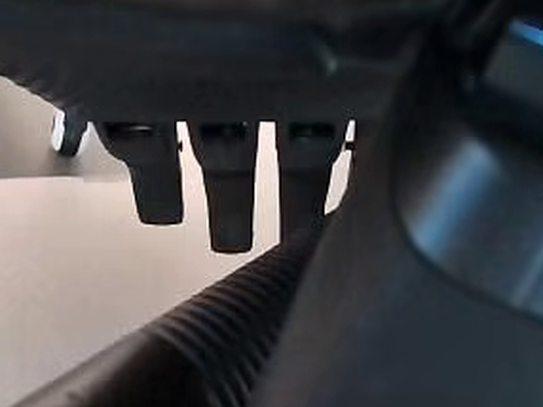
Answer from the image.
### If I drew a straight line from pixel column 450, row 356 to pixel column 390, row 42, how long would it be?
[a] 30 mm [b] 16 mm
a

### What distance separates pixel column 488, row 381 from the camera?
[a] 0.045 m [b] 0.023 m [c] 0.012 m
a

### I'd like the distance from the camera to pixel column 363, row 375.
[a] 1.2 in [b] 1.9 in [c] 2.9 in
b

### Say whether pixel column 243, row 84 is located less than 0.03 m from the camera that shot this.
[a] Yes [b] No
b

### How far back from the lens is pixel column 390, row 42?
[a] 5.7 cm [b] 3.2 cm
a

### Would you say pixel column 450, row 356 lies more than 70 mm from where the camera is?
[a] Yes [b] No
b

